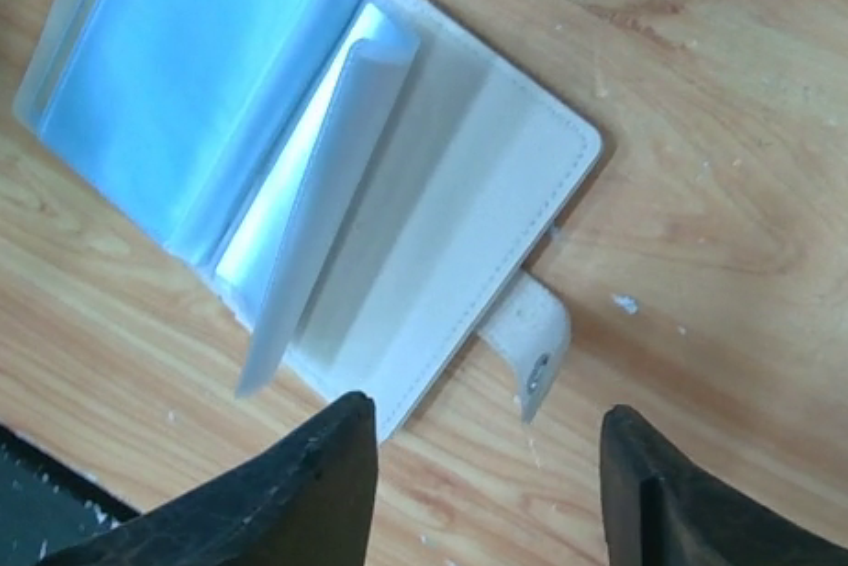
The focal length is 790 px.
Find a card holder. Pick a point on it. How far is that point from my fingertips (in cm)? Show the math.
Where the fingertips would meet: at (485, 413), depth: about 14.9 cm
Card holder: at (463, 155), depth: about 20.7 cm
Forward = object depth - fingertip depth = 20.7 - 14.9 = 5.8 cm
Right of the fingertips: about -0.8 cm
Down from the fingertips: about -6.1 cm
Total distance = sqrt(forward^2 + right^2 + down^2) = sqrt(5.8^2 + (-0.8)^2 + (-6.1)^2) = 8.5 cm
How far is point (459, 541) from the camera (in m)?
0.23
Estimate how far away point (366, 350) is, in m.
0.22
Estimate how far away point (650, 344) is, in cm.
20.4
